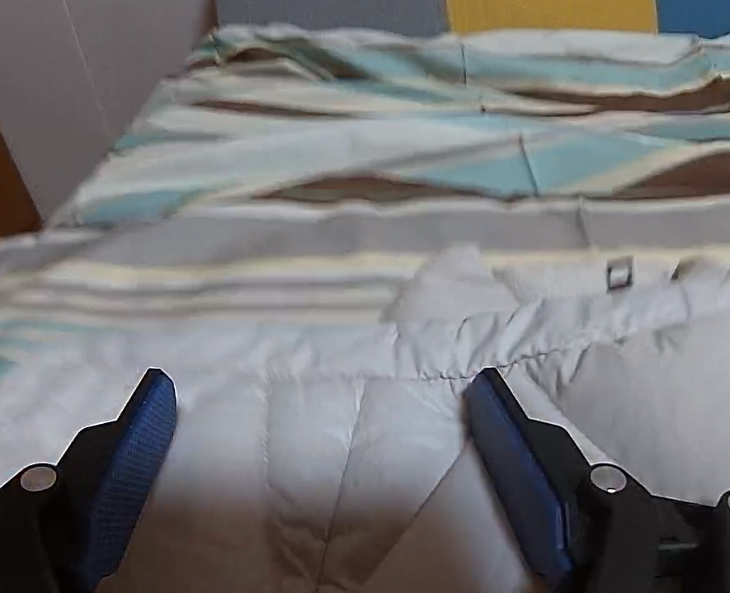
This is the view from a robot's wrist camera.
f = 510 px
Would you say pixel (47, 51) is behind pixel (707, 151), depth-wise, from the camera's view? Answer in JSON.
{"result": true}
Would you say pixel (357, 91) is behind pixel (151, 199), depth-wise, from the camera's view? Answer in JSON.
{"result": true}
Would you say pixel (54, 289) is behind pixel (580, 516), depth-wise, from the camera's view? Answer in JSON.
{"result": true}
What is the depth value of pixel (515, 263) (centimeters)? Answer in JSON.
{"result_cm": 27.0}
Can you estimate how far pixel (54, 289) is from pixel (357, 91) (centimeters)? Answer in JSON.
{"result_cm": 42.4}
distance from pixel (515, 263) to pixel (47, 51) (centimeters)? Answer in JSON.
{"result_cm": 140.5}
